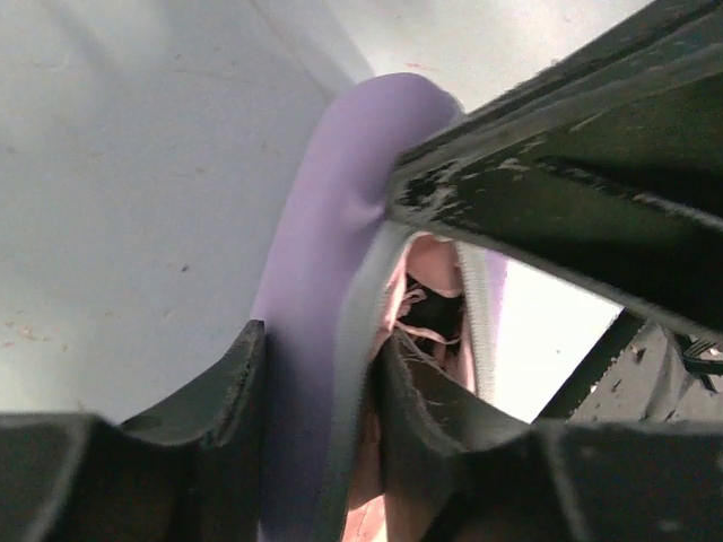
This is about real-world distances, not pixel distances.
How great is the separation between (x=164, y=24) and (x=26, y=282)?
9.3 centimetres

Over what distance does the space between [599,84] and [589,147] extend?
1.2cm

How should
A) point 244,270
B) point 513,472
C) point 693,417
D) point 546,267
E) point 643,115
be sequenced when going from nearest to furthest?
point 513,472 < point 643,115 < point 546,267 < point 244,270 < point 693,417

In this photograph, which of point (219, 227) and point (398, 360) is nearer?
point (398, 360)

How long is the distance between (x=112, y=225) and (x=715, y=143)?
0.521 ft

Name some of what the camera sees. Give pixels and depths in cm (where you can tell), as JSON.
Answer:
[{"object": "umbrella", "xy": [430, 265]}, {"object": "pale lilac case", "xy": [325, 216], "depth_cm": 13.0}]

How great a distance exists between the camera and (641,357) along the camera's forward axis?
0.284 metres

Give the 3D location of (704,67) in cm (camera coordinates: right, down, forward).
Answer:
(5.9, -3.5, 8.6)

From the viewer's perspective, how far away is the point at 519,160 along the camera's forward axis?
10.4 cm

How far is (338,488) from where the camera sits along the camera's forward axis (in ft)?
0.384

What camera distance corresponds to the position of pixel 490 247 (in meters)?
0.118

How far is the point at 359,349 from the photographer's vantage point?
12.0 centimetres

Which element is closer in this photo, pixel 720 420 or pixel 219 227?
pixel 219 227

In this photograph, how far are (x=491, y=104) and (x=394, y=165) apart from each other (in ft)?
0.085

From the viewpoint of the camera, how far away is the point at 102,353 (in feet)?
0.509

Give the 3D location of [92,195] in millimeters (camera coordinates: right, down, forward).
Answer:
(-86, -24, 149)

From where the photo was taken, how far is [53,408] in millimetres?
150

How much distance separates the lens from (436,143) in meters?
0.113
